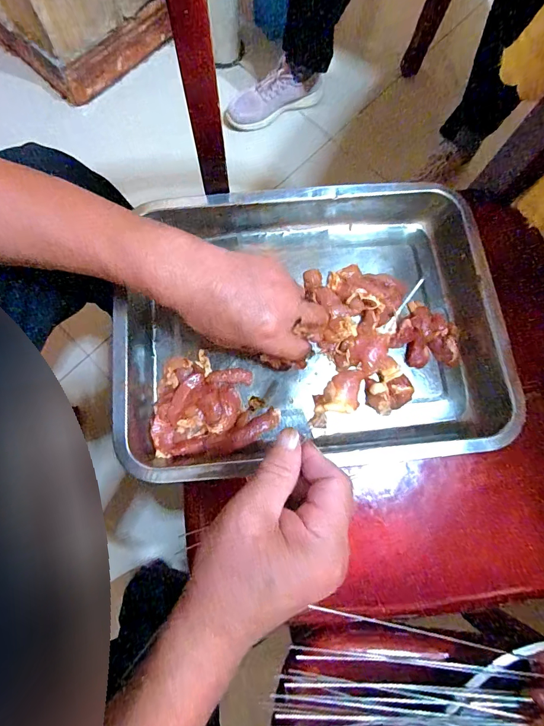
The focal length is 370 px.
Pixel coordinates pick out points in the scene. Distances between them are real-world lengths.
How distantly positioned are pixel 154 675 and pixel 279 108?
1068 mm

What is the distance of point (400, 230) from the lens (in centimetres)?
39.7

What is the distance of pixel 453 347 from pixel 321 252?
0.161 meters

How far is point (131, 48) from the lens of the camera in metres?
0.887

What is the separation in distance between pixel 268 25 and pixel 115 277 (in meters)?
1.120

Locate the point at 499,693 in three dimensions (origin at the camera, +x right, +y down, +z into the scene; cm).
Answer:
(17.0, 24.6, 30.0)

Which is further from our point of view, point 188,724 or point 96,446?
point 96,446

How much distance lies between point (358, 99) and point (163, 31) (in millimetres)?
555

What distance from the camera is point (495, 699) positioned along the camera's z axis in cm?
29.9

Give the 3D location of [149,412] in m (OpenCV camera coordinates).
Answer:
(-0.116, 0.045, 0.347)

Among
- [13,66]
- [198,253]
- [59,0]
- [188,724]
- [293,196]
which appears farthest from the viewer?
[13,66]

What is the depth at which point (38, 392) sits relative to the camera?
1.258 ft

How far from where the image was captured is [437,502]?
0.350m

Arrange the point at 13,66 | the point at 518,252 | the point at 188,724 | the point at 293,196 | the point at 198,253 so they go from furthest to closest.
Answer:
the point at 13,66
the point at 518,252
the point at 293,196
the point at 198,253
the point at 188,724

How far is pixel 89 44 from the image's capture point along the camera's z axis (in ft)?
2.649

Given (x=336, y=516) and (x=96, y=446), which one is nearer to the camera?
(x=336, y=516)

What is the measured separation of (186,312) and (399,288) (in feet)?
0.733

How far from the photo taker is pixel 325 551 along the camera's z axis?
0.651 ft

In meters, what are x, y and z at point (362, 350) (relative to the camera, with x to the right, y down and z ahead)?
(0.058, -0.009, 0.241)

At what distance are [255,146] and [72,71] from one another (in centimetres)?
47.5

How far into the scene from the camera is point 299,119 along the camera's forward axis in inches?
36.52

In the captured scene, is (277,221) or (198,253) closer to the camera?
(198,253)

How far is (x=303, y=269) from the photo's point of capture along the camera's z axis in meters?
0.373
